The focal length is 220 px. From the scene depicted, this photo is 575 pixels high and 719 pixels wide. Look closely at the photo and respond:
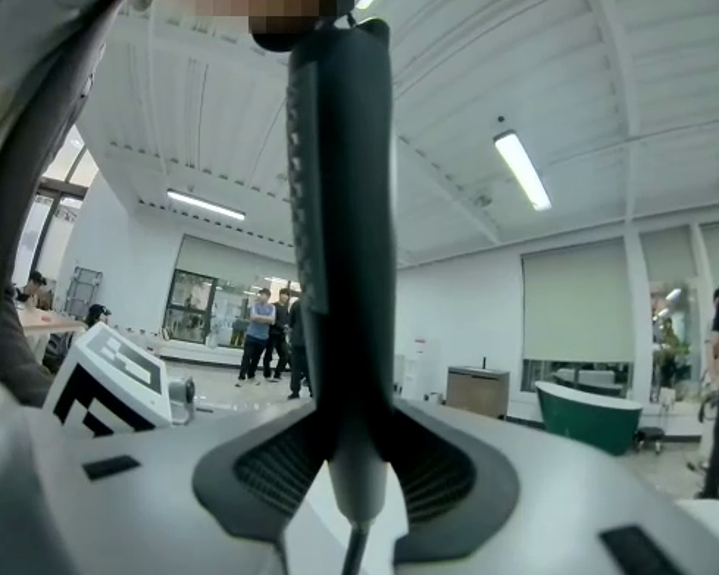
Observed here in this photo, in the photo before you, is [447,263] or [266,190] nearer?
[266,190]

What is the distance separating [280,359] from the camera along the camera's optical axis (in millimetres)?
3722

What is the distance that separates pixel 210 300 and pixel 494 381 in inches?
201.86

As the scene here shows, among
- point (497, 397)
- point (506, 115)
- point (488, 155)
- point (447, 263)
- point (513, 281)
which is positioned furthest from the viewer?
point (447, 263)

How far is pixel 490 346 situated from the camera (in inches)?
121.94

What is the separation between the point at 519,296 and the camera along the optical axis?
2.910m

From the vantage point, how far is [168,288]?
3.566 meters

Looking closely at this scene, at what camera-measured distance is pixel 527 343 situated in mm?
2703

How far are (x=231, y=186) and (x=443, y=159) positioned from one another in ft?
8.986

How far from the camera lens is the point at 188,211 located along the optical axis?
11.480 feet

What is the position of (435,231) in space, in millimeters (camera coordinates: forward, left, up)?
(3468, -1255, 920)

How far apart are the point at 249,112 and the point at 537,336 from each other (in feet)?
14.208

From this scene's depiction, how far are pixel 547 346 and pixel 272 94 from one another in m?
4.247

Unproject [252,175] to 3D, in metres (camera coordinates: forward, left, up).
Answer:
(2.515, 1.381, 1.434)

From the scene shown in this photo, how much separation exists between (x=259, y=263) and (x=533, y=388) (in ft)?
18.235

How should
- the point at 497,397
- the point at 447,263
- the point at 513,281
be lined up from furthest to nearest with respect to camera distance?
the point at 447,263 > the point at 513,281 > the point at 497,397

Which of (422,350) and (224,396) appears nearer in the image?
(224,396)

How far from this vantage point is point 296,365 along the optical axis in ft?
9.779

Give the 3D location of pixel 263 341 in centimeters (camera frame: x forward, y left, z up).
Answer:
(342.1, 156.7, -89.2)

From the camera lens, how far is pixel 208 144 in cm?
194.4

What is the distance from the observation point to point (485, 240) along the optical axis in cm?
329.0

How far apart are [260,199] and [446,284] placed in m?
3.451

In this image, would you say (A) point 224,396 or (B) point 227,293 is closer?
(A) point 224,396
